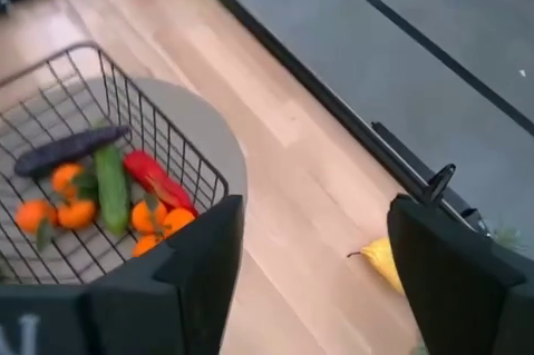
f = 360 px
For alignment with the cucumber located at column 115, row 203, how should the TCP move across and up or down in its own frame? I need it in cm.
Left: 21.9 cm and down: 15.8 cm

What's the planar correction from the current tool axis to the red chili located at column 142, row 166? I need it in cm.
Left: 19.8 cm and down: 12.8 cm

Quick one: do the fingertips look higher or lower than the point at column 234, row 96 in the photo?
Lower

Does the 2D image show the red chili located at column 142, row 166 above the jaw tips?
Yes

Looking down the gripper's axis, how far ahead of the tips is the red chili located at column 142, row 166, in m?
0.348 m

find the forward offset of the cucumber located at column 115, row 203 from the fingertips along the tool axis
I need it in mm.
301 mm

